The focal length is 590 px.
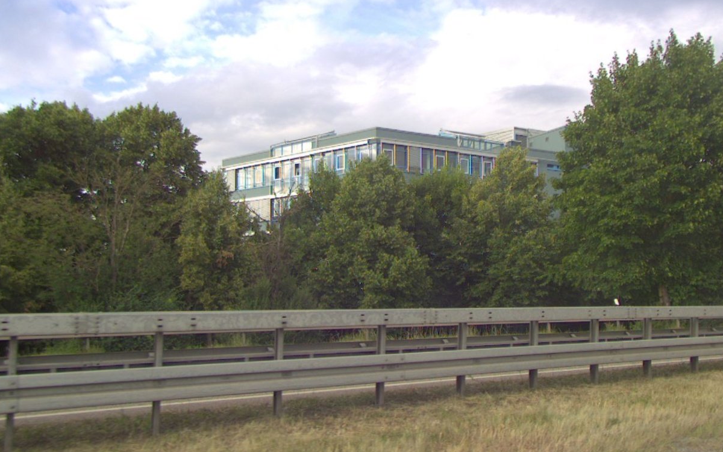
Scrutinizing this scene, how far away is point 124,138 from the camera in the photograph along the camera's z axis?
33004 millimetres

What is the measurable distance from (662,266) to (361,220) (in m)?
15.1

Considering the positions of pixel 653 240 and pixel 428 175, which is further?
pixel 428 175

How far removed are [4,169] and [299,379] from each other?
27.9 m

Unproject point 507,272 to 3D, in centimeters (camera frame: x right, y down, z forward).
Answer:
(1048, 324, 4317)

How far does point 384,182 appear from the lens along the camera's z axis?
33.3 meters

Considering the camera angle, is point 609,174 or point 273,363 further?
point 609,174

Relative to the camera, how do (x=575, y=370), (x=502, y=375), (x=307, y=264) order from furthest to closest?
(x=307, y=264) → (x=575, y=370) → (x=502, y=375)

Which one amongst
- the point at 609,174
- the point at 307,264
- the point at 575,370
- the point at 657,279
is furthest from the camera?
the point at 307,264

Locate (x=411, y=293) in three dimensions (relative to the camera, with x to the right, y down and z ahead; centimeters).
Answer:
(285, 370, 3383)

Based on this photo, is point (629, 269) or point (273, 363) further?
point (629, 269)

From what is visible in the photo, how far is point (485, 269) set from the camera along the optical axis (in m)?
36.3

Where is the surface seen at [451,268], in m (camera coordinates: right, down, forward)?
(6.13, 2.80, 40.74)

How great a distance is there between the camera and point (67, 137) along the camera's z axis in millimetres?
31146

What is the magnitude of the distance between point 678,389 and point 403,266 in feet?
83.1

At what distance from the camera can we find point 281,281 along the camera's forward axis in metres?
20.3

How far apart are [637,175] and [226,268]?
19.5 meters

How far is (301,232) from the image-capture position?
3703 cm

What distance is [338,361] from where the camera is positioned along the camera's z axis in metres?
6.44

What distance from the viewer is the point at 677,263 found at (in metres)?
29.2

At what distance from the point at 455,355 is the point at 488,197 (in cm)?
3116

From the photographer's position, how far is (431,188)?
42.1 m

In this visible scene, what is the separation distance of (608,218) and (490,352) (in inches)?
847
